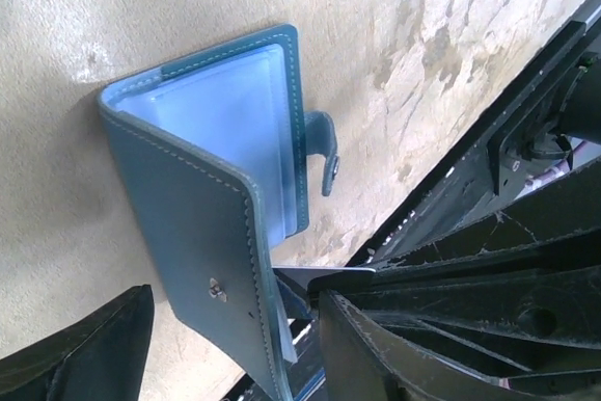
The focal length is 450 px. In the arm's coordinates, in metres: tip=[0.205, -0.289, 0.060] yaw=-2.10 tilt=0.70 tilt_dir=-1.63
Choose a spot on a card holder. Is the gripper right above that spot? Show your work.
Card holder: pixel (213, 132)
Where the gripper would land: (234, 297)
Offset right in the image ≈ 0.024 m, ignoring height (the point only appears left of the landing spot because of the viewpoint)
Offset up in the image ≈ 0.037 m
Image right, in the arm's axes = (cos(yaw), sin(yaw)) = (cos(-2.10), sin(-2.10)) = (-0.505, -0.863)
Image up, in the arm's axes = (-sin(yaw), cos(yaw)) = (0.863, -0.505)
Move = offset right × image right + offset up × image up = 0.024 × (-0.505, -0.863) + 0.037 × (0.863, -0.505) = (0.020, -0.039) m
Target = tip + move = (0.205, -0.289) + (0.020, -0.039) = (0.225, -0.328) m
Distance to move = √(0.020² + (-0.039)²) = 0.044 m
Lined up (within 0.02 m)? 0.044 ≥ 0.02, so no
